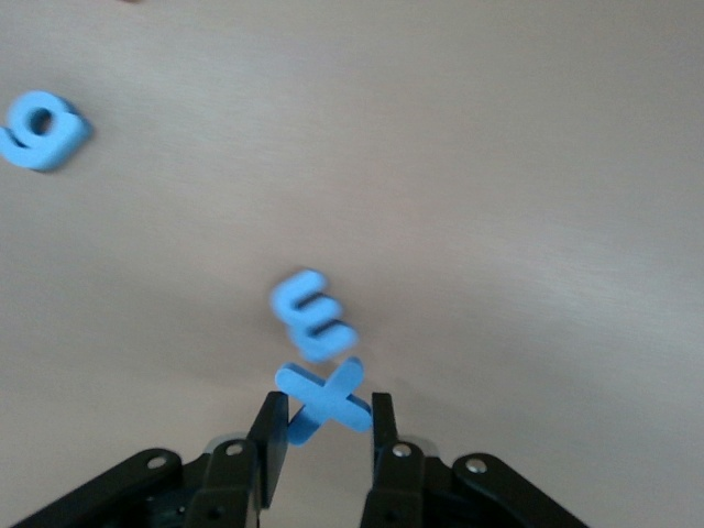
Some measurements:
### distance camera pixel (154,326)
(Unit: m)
0.189 m.

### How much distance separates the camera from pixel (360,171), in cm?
18.4 cm.

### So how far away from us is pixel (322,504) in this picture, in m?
0.204 m.

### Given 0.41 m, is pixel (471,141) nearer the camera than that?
Yes.

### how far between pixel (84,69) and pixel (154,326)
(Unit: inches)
4.4 in.

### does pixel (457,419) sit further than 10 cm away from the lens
Yes.

